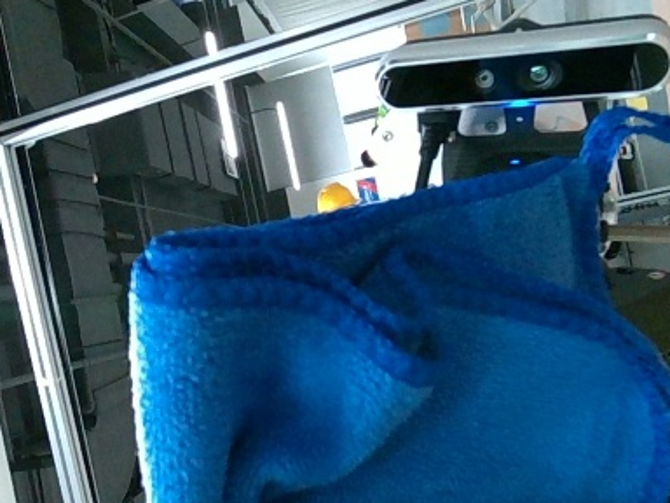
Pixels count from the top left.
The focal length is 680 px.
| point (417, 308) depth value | 116 mm. |
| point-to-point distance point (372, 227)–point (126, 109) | 1140 mm. |
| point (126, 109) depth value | 1169 mm. |
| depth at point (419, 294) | 116 mm. |
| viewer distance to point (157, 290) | 102 mm. |
